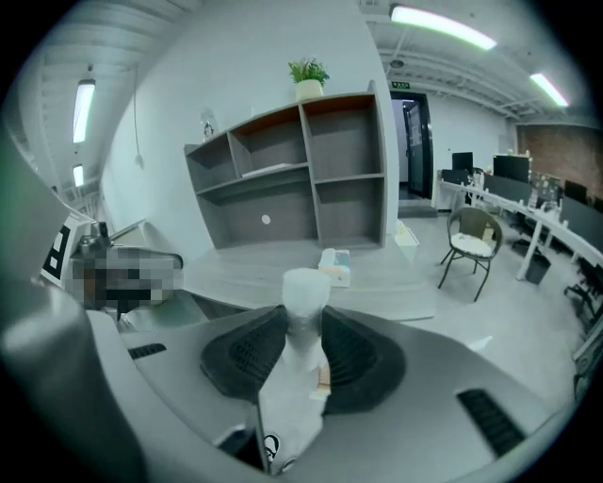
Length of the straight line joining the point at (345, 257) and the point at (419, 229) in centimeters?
245.8
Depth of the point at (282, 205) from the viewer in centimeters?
66.9
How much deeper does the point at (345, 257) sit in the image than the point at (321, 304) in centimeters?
29.7
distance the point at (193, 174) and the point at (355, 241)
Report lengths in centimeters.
86.3
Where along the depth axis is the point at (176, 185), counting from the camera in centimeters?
77.5
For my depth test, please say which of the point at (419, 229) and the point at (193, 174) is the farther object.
point at (419, 229)
